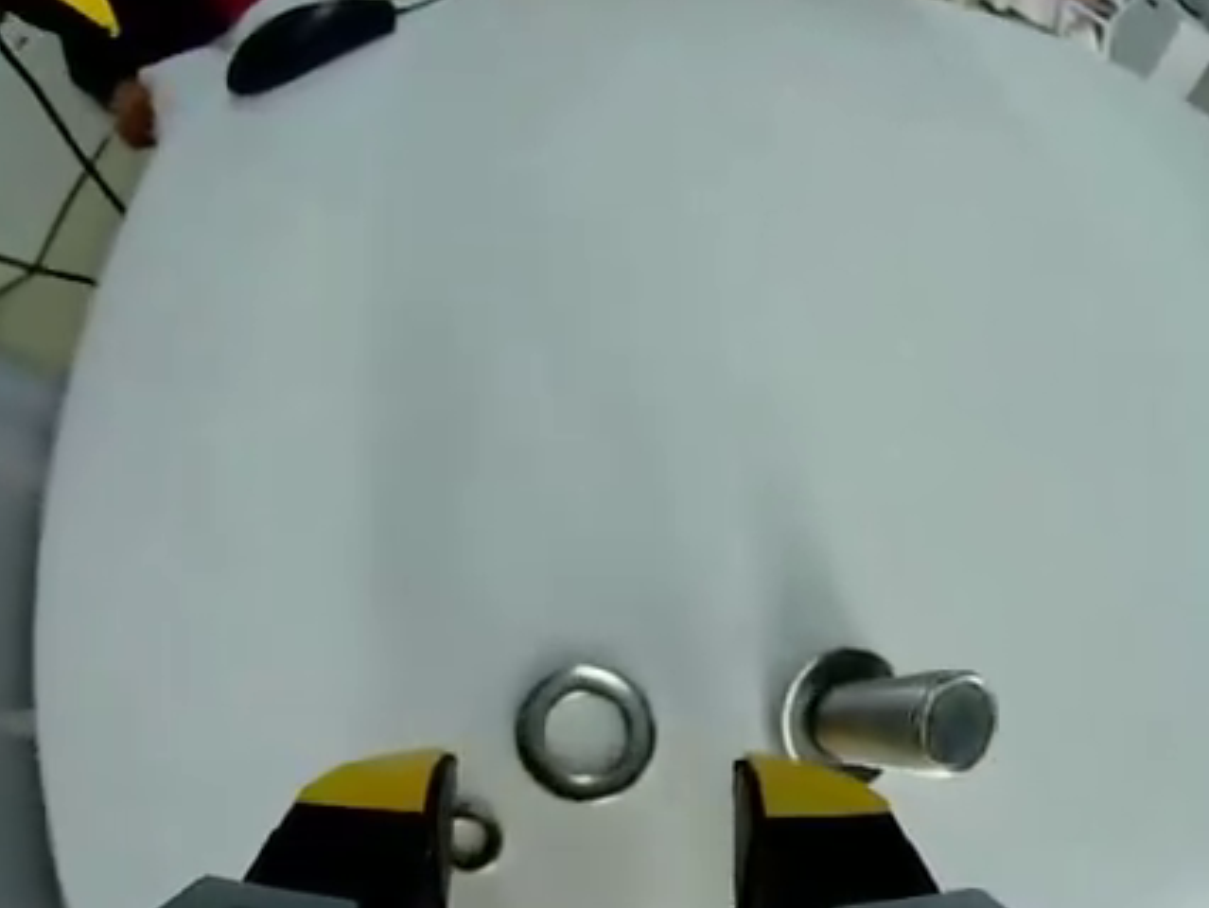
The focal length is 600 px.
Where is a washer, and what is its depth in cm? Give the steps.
Position in the image: (580, 679)
Edge pixels: (517, 733), (654, 733)
Size in pixels = 654 - 517 = 137 px
True size ≈ 3.5 cm
Distance from the camera = focal length · true size / size in pixels = 600 · 3.5 / 137 = 15.3 cm
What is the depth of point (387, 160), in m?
0.22
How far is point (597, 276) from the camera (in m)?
0.19
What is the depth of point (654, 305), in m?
0.19
